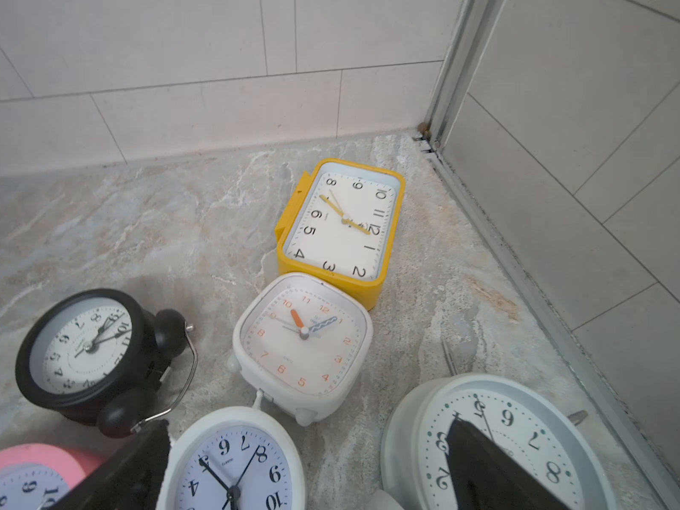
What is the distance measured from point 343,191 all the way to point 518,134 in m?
0.206

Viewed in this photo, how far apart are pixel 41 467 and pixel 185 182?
29.9 centimetres

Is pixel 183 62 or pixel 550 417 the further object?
pixel 183 62

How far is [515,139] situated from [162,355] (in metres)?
0.414

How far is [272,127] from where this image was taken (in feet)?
1.349

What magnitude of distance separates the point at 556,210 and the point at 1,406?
52.0 centimetres

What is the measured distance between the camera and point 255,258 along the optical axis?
29.4cm

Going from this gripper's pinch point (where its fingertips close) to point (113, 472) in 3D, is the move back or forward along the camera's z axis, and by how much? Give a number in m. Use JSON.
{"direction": "back", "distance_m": 0.031}

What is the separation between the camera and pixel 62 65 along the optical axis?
291 millimetres

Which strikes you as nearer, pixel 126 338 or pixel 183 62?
pixel 126 338

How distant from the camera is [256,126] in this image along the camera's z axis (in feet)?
1.319

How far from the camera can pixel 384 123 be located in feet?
1.514

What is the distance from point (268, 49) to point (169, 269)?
0.886 ft

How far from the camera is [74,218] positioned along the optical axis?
0.310 meters

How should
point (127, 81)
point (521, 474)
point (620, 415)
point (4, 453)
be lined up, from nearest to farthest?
point (521, 474) → point (4, 453) → point (620, 415) → point (127, 81)

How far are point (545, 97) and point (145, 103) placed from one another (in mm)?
447

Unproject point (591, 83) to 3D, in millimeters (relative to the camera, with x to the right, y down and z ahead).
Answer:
(212, -136, 276)

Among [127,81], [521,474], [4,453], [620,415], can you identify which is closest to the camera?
[521,474]

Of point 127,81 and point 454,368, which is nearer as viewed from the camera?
point 454,368

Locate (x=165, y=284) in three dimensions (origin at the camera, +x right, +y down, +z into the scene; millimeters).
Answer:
(-175, 28, 266)

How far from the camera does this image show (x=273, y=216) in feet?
1.102

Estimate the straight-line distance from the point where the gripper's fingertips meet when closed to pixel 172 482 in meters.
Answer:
0.121

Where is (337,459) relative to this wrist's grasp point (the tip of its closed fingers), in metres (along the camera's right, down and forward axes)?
(0.008, 0.079, 0.103)

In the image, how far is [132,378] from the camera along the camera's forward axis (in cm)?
17.7

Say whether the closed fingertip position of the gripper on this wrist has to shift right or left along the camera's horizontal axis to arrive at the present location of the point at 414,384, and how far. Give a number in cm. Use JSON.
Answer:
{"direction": "right", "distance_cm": 6.9}

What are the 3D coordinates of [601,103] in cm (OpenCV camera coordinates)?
(21.6, -11.7, 27.0)

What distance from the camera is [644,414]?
25.0 cm
